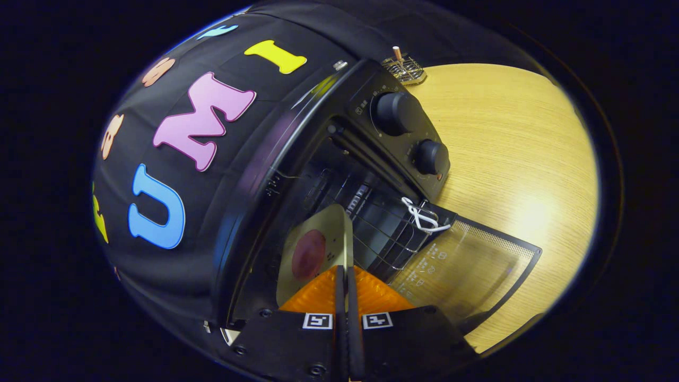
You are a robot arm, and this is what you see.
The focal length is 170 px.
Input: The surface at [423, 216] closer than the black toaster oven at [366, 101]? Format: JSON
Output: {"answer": false}
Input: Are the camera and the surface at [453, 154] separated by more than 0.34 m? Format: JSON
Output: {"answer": false}
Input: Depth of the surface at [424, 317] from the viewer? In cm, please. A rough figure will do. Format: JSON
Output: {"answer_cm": 6}
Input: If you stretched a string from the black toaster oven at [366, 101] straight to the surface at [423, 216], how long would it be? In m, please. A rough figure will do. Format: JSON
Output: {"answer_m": 0.13}
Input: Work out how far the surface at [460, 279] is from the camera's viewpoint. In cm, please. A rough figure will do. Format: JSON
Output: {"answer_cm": 14}
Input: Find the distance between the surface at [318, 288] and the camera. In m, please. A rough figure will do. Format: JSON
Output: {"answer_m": 0.10}
